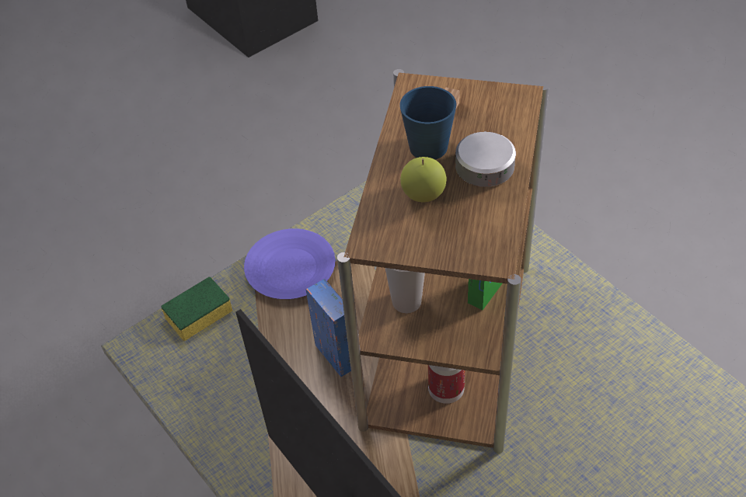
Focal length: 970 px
**Question:** Of the plate and the box at (329,325), which has the smaller depth?
(A) the plate
(B) the box
**Answer:** (B) the box

**Question:** What's the distance from my viewpoint to the cup at (428,110)?
(A) 142 centimetres
(B) 264 centimetres
**Answer:** (A) 142 centimetres

**Question:** What distance separates the can from the camera?
(A) 137 centimetres
(B) 296 centimetres
(C) 29 centimetres
(D) 63 centimetres
**Answer:** (A) 137 centimetres

**Question:** Between the box at (329,325) and the can at (485,159), what's the distance?
(A) 128 centimetres
(B) 43 centimetres
(C) 74 centimetres
(D) 25 centimetres
**Answer:** (B) 43 centimetres

**Question:** Length of the straight line joining the plate at (288,262) and the cup at (428,110)?
(A) 105 centimetres
(B) 58 centimetres
(C) 192 centimetres
**Answer:** (B) 58 centimetres

**Question:** What's the minimum gripper opening that fits around the can?
(A) 8 centimetres
(B) 13 centimetres
**Answer:** (A) 8 centimetres

